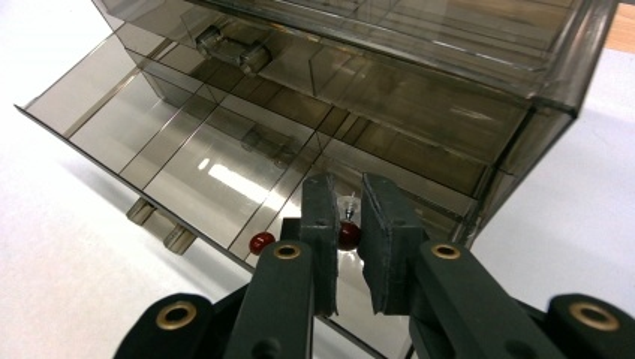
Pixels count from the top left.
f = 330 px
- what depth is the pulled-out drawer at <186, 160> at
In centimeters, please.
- Approx. 21.8 cm.
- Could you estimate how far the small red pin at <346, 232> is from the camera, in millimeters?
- Approx. 98 mm.
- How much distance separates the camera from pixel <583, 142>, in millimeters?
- Approx. 190 mm.
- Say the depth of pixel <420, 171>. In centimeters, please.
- Approx. 18.8 cm.
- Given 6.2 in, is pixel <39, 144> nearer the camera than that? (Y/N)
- N.
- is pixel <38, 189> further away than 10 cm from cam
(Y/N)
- Y.
